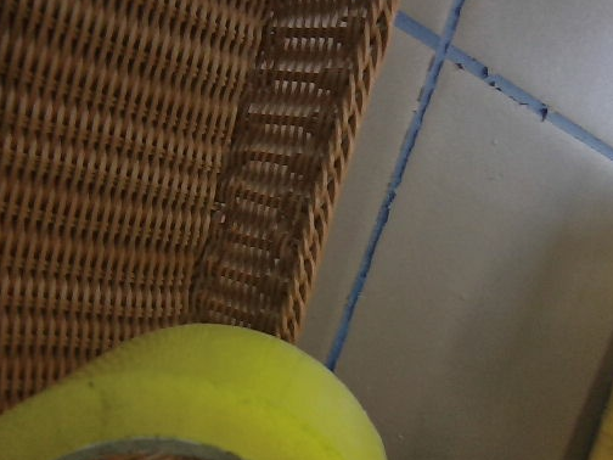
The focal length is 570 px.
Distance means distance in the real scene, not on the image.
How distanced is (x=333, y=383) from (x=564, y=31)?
1.344 feet

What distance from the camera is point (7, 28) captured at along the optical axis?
25.5 cm

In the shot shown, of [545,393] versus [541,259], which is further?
[545,393]

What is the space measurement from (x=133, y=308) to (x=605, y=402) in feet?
1.776

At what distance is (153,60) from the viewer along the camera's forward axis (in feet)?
0.940

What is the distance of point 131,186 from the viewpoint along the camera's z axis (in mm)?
295

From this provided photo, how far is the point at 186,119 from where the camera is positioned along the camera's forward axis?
30.4 cm

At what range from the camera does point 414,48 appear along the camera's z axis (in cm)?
37.3

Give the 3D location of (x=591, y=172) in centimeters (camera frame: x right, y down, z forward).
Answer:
(26.0, -5.3, 50.6)

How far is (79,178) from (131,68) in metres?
0.060

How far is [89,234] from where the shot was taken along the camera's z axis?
0.959 ft

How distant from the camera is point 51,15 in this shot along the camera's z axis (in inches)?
10.25

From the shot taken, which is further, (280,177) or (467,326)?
(467,326)

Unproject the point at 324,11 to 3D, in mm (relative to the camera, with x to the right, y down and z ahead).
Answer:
(9, -113, 292)

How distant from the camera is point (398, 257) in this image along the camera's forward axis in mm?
414

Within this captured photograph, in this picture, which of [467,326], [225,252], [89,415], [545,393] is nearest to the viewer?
[89,415]

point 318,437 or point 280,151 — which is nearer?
point 318,437

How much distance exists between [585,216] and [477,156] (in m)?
0.162

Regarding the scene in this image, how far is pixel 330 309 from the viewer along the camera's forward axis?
39.4 centimetres

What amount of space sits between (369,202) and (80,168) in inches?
7.35

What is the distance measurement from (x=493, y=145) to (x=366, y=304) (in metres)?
0.159

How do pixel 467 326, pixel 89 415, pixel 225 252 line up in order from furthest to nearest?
1. pixel 467 326
2. pixel 225 252
3. pixel 89 415

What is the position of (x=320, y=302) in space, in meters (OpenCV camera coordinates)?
(0.010, 0.050, 0.388)
